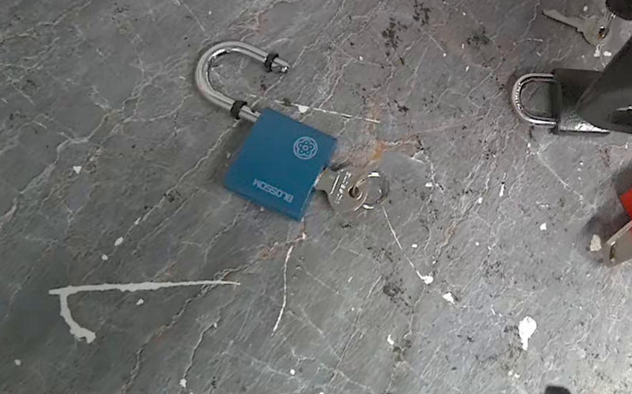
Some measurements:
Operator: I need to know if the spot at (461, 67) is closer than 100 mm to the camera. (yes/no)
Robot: No
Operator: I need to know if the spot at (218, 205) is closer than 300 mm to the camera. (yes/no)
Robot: Yes
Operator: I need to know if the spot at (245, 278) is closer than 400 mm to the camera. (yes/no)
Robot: Yes
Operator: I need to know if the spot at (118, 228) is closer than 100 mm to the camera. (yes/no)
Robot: No
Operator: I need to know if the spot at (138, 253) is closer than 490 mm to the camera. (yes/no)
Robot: Yes
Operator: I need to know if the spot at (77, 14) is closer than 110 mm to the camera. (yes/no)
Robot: No
